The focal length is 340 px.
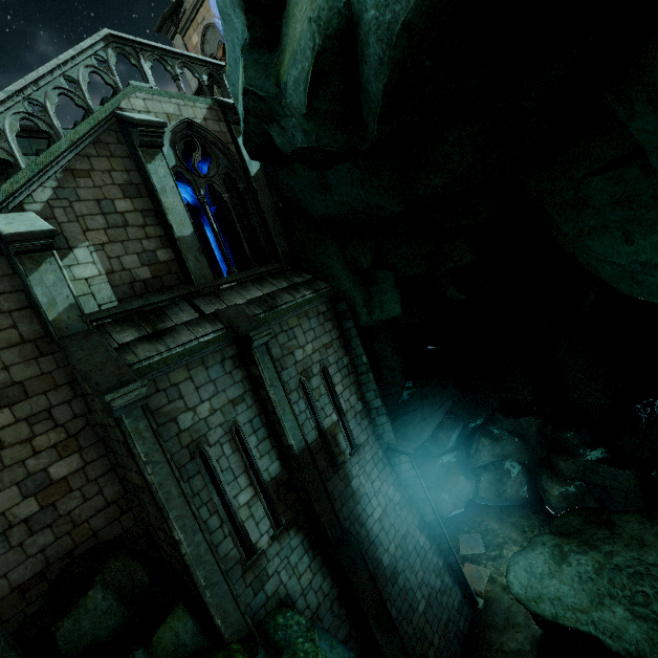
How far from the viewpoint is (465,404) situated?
18608 mm

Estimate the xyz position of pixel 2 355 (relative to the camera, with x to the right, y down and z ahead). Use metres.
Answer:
(-5.99, 0.50, 6.19)

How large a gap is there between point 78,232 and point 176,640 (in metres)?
8.19

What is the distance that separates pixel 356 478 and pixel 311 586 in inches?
124

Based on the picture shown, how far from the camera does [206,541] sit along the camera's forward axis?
6.69 m

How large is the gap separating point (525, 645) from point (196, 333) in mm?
15172

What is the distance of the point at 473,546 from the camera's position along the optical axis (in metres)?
15.8

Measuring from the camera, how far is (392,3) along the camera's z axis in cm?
386

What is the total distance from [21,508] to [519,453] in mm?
19542

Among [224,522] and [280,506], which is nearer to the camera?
[224,522]

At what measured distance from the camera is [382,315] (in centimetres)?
1142

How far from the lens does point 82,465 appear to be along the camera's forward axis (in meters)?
6.74

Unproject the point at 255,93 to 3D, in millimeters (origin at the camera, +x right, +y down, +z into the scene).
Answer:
(-1378, -4385, 6284)

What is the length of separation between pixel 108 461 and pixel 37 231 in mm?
4708

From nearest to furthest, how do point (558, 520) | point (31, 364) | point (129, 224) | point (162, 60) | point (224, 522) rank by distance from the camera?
point (31, 364) < point (224, 522) < point (129, 224) < point (162, 60) < point (558, 520)

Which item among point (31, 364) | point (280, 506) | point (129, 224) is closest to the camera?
point (31, 364)

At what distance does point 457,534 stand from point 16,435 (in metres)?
18.4

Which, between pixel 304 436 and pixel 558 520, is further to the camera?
pixel 558 520

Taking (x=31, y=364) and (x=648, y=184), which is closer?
(x=648, y=184)

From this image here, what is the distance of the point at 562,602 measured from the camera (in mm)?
7963

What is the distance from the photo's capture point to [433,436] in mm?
18410

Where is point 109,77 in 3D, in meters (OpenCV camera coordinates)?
(-5.40, -6.19, 8.30)

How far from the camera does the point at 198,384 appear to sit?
7686mm
